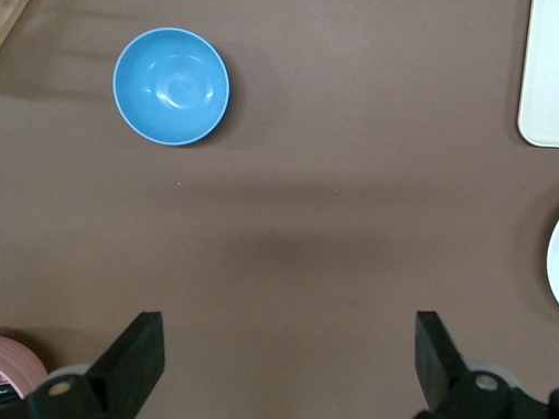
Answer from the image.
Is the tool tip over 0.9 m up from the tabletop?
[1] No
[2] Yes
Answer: 1
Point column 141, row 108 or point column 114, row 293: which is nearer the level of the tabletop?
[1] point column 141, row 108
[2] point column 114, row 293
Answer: 2
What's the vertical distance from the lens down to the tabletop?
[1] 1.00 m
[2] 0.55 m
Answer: 2
